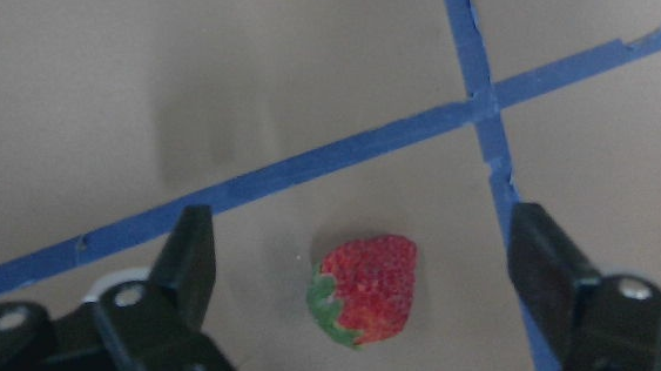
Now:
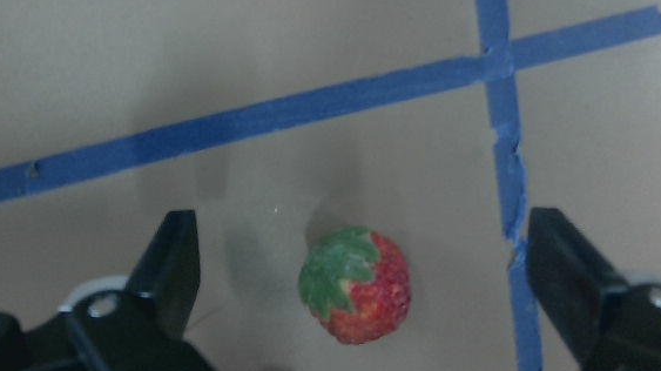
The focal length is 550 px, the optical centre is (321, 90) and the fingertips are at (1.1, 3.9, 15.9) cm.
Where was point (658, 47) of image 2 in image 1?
[627, 74]
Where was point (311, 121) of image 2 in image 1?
[323, 174]
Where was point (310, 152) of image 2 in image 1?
[324, 201]
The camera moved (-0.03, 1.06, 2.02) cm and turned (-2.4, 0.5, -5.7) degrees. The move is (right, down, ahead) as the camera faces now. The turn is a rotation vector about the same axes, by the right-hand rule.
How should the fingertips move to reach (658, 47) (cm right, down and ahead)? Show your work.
In image 1: (627, 74)
Lens distortion: small
With the camera's turn undone = (627, 74) rotated by (2.4, -0.5, 5.7) degrees = (622, 81)
Shift in x = 622 - 658 = -36 px
Pixels from centre = 622 - 321 = 301 px
Depth = (focal length * move right - pixels from centre * move ahead) / shift = (550 * (-0.03) - 301 * 2.02) / (-36) = (-16.5 - 608.02) / (-36) = -624.52 / (-36) = 17.3 cm
Right of the camera = (x - centre x) * depth / focal length = (658 - 321) * 17.3 / 550 = 10.6 cm
Down from the camera = (y - centre y) * depth / focal length = (47 - 90) * 17.3 / 550 = -1.4 cm
Offset = (right, down, depth) - fingertips = (10.6, -1.4, 17.3) - (1.1, 3.9, 15.9) = (9.5, -5.3, 1.4) cm
Is that point where the fingertips would close? no
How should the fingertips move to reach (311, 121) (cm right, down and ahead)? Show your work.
In image 1: (323, 174)
Lens distortion: small
With the camera's turn undone = (323, 174) rotated by (2.4, -0.5, 5.7) degrees = (311, 150)
Shift in y = 150 - 121 = 29 px
Pixels from centre = 150 - 90 = 60 px
Depth = (focal length * move down - pixels from centre * move ahead) / shift = (550 * 1.06 - 60 * 2.02) / 29 = (583 - 121.2) / 29 = 461.8 / 29 = 15.9 cm
Right of the camera = (x - centre x) * depth / focal length = (311 - 321) * 15.9 / 550 = -0.3 cm
Down from the camera = (y - centre y) * depth / focal length = (121 - 90) * 15.9 / 550 = 0.9 cm
Offset = (right, down, depth) - fingertips = (-0.3, 0.9, 15.9) - (1.1, 3.9, 15.9) = (-1.4, -3.0, 0.0) cm
Is that point where the fingertips would close? no
